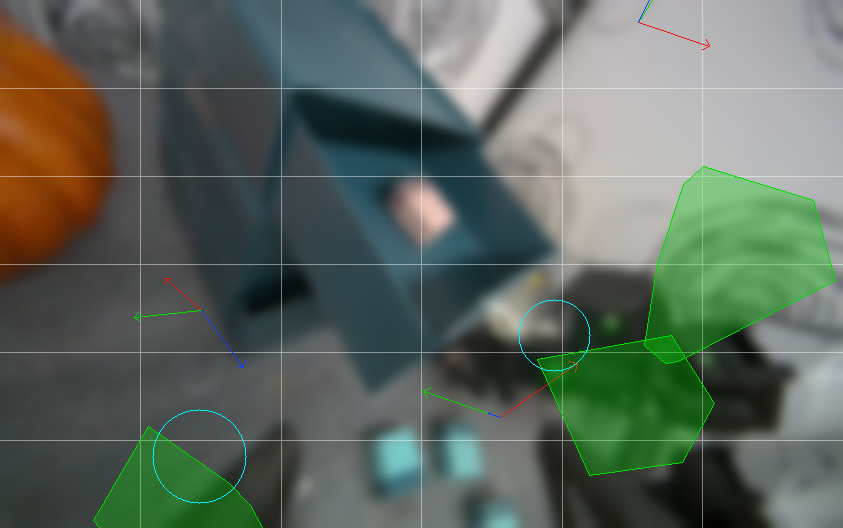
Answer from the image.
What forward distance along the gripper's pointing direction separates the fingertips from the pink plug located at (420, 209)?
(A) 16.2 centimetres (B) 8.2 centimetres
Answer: (A) 16.2 centimetres
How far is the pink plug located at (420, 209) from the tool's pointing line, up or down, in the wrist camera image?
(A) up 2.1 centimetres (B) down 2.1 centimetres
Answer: (A) up 2.1 centimetres
